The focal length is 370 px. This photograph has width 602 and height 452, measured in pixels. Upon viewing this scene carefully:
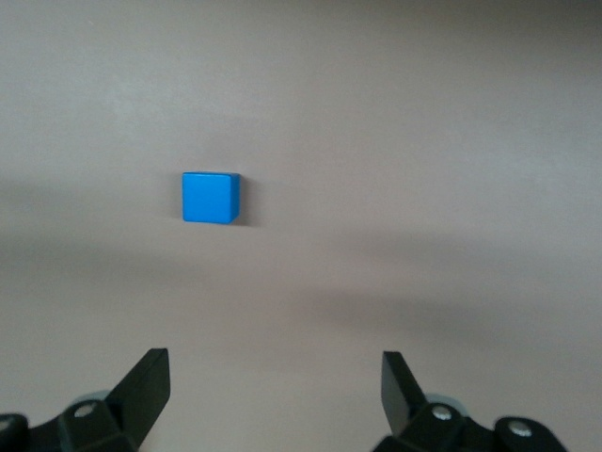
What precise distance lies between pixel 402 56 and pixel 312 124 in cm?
11.8

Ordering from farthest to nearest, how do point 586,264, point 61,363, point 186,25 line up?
point 61,363 > point 586,264 > point 186,25

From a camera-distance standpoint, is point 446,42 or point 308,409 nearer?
point 446,42

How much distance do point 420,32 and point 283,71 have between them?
0.492ft

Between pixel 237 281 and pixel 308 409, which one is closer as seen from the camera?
pixel 237 281

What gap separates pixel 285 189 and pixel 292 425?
30.0 centimetres

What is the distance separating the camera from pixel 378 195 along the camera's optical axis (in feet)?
1.35

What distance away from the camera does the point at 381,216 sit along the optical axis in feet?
1.36

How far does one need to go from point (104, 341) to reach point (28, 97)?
29.2 centimetres

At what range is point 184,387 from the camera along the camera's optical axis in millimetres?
455

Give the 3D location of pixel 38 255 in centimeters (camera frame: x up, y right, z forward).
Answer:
(-3.3, -31.4, 42.6)

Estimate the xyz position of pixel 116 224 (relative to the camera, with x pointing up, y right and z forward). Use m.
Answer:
(0.003, -0.217, 0.419)

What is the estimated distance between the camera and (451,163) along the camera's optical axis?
1.325 feet

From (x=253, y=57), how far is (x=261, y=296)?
0.873ft

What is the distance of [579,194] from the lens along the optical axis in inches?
16.08

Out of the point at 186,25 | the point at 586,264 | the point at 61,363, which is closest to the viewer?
the point at 186,25

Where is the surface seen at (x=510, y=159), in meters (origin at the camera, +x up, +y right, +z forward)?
(0.076, 0.230, 0.402)

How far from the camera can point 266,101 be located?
394 millimetres

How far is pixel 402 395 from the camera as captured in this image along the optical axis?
0.383 feet

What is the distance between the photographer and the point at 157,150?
15.91 inches

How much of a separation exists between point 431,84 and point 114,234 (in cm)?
39.4

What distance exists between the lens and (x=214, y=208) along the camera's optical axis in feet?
1.21
